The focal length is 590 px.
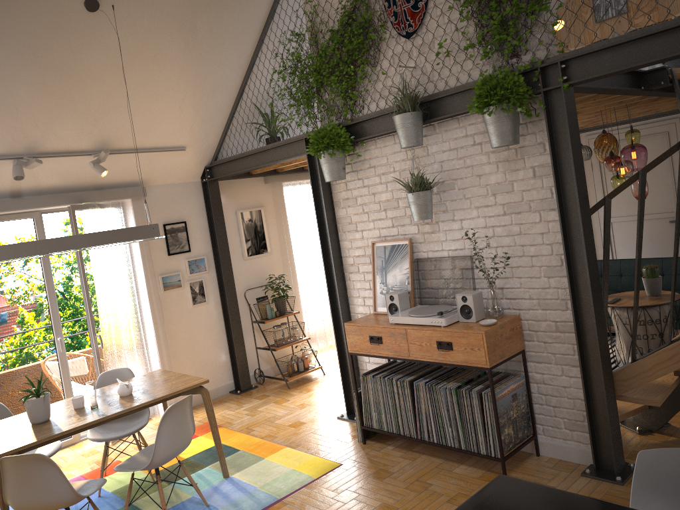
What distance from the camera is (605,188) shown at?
806 cm

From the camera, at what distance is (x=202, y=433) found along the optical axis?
5327 mm

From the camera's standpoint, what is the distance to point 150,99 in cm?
529

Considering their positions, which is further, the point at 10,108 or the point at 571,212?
the point at 10,108

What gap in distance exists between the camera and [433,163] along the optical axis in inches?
168

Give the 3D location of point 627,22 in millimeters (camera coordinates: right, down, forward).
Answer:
(3692, -2664, 7545)

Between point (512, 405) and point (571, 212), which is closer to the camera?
point (571, 212)

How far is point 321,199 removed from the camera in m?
5.16

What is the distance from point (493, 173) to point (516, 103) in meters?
0.58

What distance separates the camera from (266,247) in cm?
701

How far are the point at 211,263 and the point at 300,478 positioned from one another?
2991 mm

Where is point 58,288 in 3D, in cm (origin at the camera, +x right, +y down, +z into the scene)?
(-2399, 499, 5018)

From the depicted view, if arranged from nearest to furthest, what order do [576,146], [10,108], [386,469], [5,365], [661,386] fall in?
[576,146], [661,386], [386,469], [10,108], [5,365]

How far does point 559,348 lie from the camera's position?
12.4 ft

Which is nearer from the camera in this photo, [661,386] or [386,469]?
[661,386]

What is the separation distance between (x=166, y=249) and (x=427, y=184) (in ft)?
10.6

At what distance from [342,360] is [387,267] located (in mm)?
1094

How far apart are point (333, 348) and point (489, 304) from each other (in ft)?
12.8

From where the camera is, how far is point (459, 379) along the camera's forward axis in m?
4.03

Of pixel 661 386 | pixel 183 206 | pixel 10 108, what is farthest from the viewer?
pixel 183 206

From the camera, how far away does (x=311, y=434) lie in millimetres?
4942

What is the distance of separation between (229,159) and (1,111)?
2.15 metres

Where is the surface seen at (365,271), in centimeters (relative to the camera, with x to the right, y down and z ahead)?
(21, 35, 494)
